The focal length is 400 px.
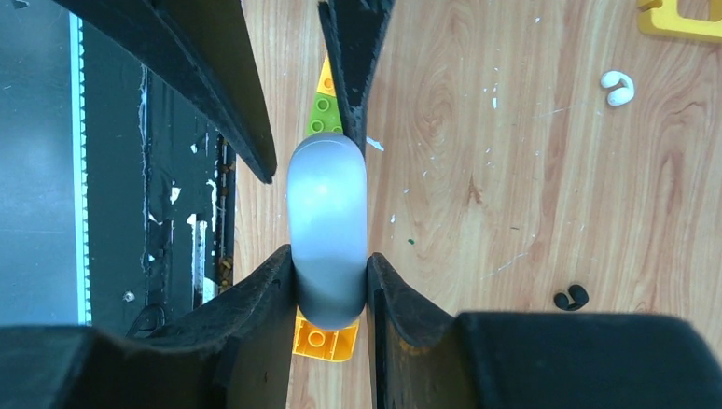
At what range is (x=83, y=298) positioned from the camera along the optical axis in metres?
0.358

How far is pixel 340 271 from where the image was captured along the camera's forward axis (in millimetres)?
117

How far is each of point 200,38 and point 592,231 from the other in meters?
0.343

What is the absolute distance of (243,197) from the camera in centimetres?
34.3

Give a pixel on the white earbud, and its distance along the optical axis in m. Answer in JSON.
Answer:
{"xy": [617, 86], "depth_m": 0.323}

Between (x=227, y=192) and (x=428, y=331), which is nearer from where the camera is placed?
(x=428, y=331)

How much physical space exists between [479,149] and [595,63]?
11.1cm

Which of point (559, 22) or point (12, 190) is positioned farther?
point (12, 190)

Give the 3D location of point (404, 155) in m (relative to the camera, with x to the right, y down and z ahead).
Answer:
(0.036, -0.041, 0.336)

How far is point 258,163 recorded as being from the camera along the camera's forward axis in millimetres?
143

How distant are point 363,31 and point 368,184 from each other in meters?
0.243

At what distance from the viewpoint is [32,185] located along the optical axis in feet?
1.128

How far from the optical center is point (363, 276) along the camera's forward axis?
0.405 feet

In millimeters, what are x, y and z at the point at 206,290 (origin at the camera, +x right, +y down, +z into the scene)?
(-140, 79, 358)

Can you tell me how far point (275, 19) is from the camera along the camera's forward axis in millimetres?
322

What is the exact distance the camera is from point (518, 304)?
1.153ft

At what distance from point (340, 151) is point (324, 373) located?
307 millimetres

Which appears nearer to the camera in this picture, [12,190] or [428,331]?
[428,331]
